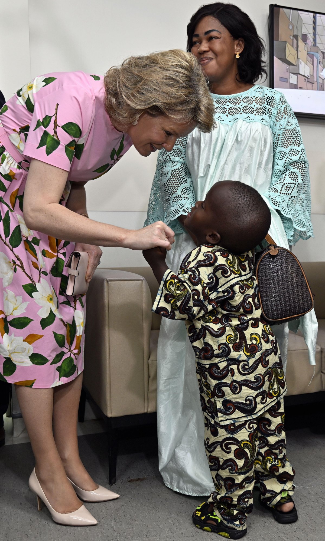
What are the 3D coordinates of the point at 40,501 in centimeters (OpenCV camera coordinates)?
(-38, 73, 144)

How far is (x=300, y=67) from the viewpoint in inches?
110

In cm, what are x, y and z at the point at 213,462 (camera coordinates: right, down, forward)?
(15, 55, 132)

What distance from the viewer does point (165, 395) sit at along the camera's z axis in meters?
1.62

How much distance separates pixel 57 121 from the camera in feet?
3.77

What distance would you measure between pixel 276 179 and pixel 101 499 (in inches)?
48.1

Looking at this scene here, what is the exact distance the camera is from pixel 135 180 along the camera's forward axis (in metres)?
2.60

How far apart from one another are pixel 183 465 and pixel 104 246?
33.9 inches

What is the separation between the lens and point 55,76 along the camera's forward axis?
1.22m

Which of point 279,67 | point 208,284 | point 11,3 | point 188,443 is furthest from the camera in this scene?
point 279,67

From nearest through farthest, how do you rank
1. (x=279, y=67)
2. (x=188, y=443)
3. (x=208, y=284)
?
(x=208, y=284), (x=188, y=443), (x=279, y=67)

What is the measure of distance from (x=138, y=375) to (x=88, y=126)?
88 cm

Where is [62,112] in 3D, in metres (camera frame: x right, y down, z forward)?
(-0.25, -0.40, 1.16)

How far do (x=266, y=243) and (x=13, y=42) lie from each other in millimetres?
1670

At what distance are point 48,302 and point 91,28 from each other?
179cm

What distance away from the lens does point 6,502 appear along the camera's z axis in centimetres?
151

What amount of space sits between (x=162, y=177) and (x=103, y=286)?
0.46 metres

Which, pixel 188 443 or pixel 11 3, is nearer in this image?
pixel 188 443

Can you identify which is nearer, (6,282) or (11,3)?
(6,282)

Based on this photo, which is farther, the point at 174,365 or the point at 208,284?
the point at 174,365

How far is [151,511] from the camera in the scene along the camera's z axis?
1461 millimetres

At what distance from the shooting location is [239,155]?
61.4 inches

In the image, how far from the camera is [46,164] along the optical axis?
3.74 ft
